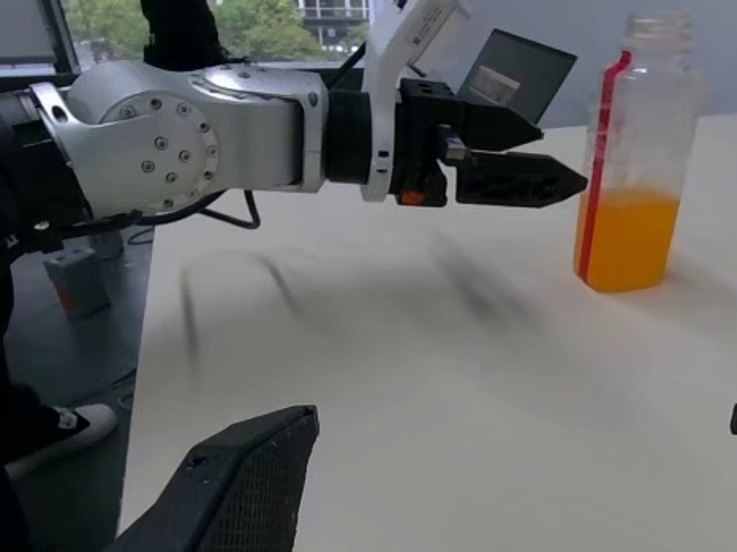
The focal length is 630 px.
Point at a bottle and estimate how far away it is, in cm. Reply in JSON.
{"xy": [652, 92], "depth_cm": 33.7}
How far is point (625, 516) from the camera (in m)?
0.25
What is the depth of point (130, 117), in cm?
28.1
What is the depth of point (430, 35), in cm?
30.7
